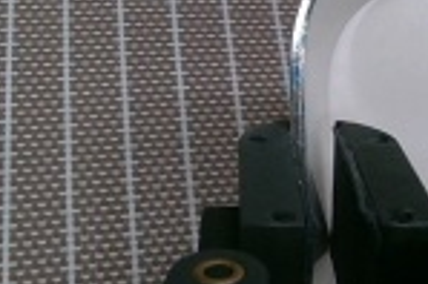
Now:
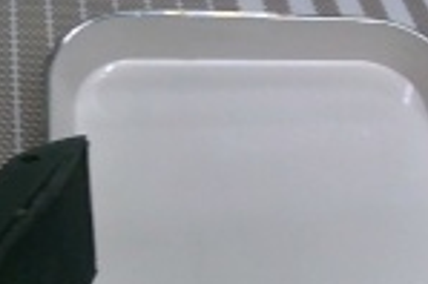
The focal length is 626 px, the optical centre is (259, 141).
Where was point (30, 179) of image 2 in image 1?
on the gripper
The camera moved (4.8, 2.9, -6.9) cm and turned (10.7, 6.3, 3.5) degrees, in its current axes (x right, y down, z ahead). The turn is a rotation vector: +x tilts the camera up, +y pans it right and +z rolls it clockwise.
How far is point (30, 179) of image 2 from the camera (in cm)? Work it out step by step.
Same point in image 1: it moves with the camera, so can't triangulate
Estimated depth ≈ 8.3 cm
